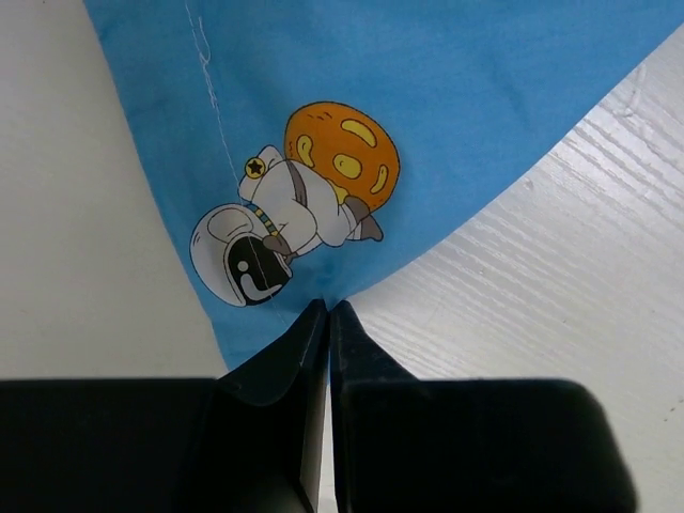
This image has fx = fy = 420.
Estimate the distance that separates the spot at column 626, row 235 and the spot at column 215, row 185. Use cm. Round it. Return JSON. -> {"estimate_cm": 14}
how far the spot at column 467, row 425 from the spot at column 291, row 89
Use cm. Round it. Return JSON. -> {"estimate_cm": 11}
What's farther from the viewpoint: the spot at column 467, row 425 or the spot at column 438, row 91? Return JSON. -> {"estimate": "spot at column 438, row 91"}
